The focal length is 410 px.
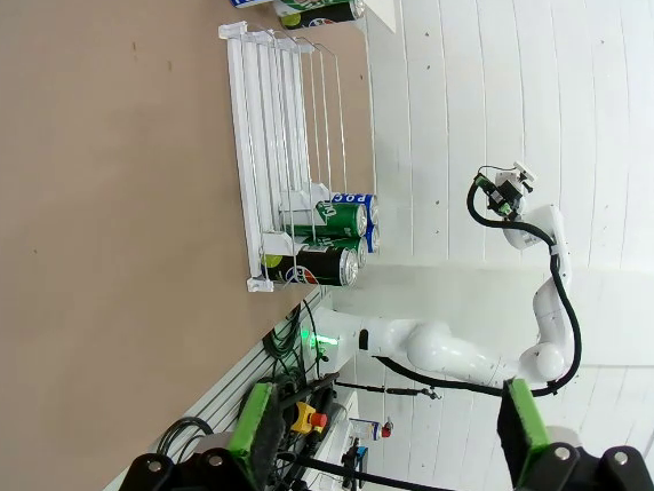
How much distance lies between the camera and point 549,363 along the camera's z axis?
912 mm

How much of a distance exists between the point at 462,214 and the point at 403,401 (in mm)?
1164

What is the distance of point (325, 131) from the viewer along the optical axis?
84.0cm

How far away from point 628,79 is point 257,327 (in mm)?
2021

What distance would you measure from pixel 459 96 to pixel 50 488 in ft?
6.784

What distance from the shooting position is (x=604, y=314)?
180.6cm

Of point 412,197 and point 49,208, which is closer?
point 49,208

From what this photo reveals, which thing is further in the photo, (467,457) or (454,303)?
(467,457)

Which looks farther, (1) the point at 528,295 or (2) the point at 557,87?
(1) the point at 528,295

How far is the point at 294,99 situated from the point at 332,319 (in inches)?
26.11

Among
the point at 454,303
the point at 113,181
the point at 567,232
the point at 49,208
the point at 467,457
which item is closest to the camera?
the point at 49,208

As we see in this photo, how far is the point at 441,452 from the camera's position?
2.347 metres

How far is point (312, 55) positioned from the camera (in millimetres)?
761

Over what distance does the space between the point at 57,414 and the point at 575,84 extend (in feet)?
7.064

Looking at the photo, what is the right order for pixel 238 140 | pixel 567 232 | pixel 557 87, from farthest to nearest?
pixel 567 232
pixel 557 87
pixel 238 140

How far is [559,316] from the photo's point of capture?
0.958 meters

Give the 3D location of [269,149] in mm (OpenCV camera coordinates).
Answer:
(-88, -148, 621)

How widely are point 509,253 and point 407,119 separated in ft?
2.762

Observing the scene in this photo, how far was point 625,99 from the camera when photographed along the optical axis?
1.535m

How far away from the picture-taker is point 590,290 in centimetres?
181.4

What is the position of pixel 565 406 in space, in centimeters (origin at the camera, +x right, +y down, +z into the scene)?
(141.7, 94.5, 204.1)

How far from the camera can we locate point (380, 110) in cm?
205.1

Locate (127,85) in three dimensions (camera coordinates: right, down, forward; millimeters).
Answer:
(-199, -162, 361)
